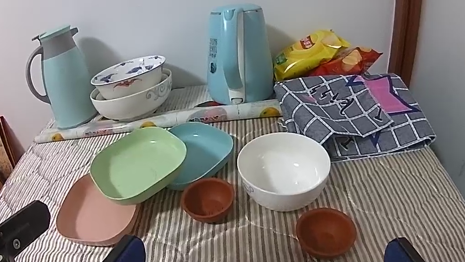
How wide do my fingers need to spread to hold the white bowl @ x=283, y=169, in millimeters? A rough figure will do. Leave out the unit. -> 117
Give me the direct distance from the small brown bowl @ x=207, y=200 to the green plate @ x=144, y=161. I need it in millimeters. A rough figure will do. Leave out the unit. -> 124
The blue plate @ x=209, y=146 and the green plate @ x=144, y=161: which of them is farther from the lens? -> blue plate
